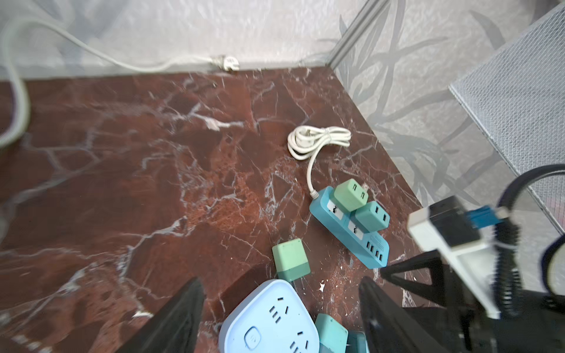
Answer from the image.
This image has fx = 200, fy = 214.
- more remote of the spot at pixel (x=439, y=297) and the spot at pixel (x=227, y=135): The spot at pixel (x=227, y=135)
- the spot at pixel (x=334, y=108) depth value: 20.5 inches
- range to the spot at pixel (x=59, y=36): 9.6 inches
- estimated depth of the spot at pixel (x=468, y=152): 19.1 inches
